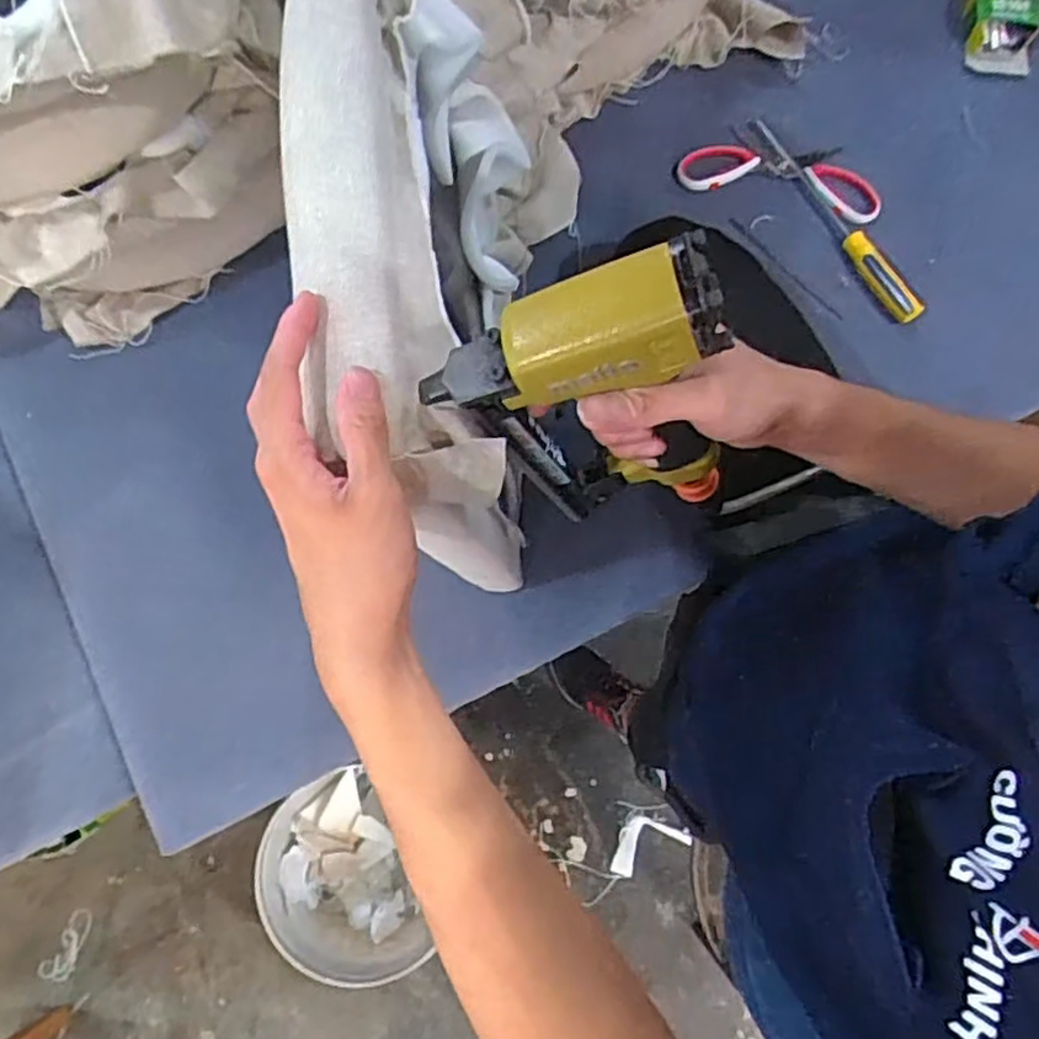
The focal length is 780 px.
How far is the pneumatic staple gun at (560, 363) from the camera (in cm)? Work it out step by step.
Edge pixels: (455, 348), (730, 346)
Physical size parallel to the image plane ≈ 14.6 cm
Size in pixels = √((730 − 455)² + (348 − 346)²) = 275 px
Distance from the camera = focal length × physical size / size in pixels = 780 × 14.6 / 275 = 41.4 cm
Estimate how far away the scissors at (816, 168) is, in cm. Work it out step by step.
Edge pixels: (676, 164), (883, 205)
Physical size parallel to the image plane ≈ 23.8 cm
Size in pixels = √((883 − 676)² + (205 − 164)²) = 211 px
Distance from the camera = focal length × physical size / size in pixels = 780 × 23.8 / 211 = 88.0 cm
